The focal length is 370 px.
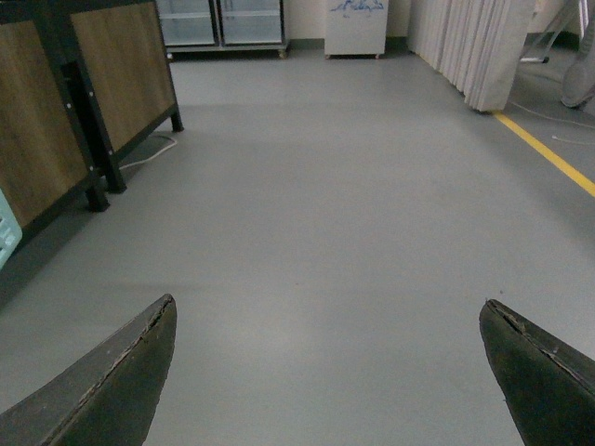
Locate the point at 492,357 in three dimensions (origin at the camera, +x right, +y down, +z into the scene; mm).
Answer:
(50, 33, 94)

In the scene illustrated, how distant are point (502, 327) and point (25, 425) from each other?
98 mm

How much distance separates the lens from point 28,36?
980mm

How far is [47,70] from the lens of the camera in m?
1.050

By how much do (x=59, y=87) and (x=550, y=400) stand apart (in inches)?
53.30

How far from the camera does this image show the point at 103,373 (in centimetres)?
6.9

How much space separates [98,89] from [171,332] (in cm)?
143.1

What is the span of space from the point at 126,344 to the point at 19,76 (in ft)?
3.906

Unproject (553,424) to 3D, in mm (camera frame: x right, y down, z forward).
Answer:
(52, 40, 75)

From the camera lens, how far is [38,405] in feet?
0.205

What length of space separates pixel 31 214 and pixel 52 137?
24.0 cm

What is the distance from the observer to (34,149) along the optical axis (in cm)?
100.7

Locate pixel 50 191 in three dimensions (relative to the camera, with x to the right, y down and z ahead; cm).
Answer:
(-72.1, -10.4, 107.0)

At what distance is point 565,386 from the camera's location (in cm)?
7.1

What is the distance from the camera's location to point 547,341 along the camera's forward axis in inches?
3.12

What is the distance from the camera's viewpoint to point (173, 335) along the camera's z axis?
0.321 feet

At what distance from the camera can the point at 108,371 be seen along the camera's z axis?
0.230ft
